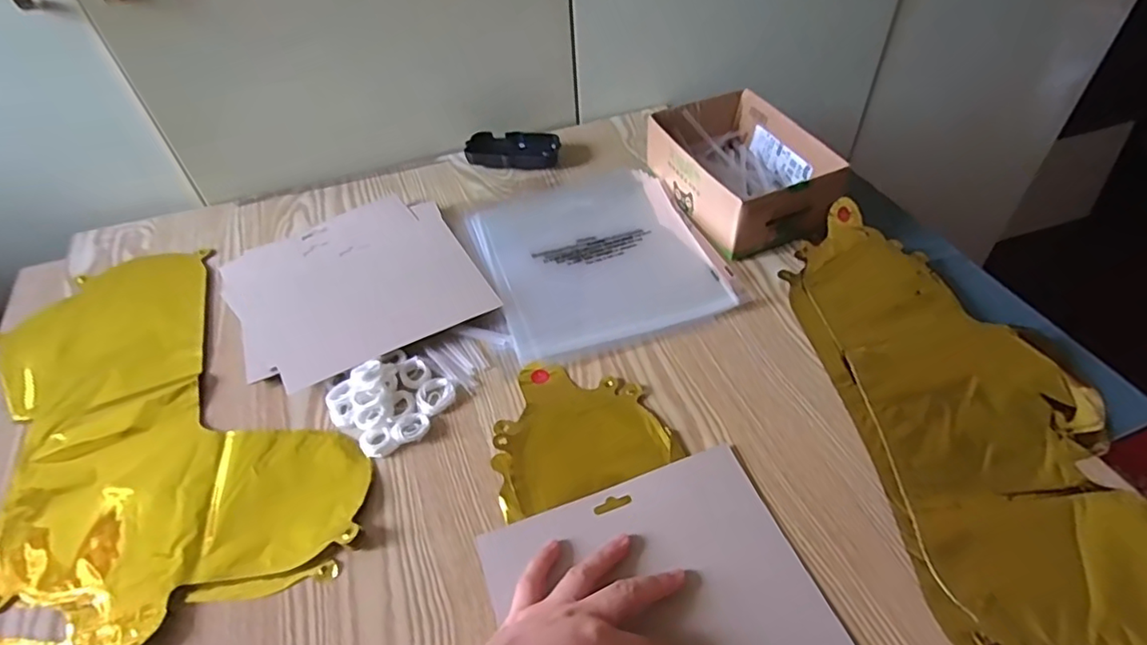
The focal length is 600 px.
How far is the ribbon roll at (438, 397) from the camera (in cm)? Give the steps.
Edge pixels: (415, 397), (456, 397)
Actual size ≈ 3.3 cm
Size in pixels = 456 − 415 = 41 px
Distance from the camera = focal length × actual size ÷ size in pixels = 600 × 3.3 ÷ 41 = 48.3 cm
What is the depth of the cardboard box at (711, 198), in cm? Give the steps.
Edge pixels: (649, 168), (850, 168)
Actual size ≈ 20.7 cm
Size in pixels = 850 − 649 = 201 px
Distance from the camera = focal length × actual size ÷ size in pixels = 600 × 20.7 ÷ 201 = 61.8 cm
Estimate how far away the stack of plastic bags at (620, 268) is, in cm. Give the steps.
Edge pixels: (506, 321), (725, 262)
Actual size ≈ 22.7 cm
Size in pixels = √((725 − 506)² + (321 − 262)²) = 227 px
Distance from the camera = focal length × actual size ÷ size in pixels = 600 × 22.7 ÷ 227 = 60.0 cm
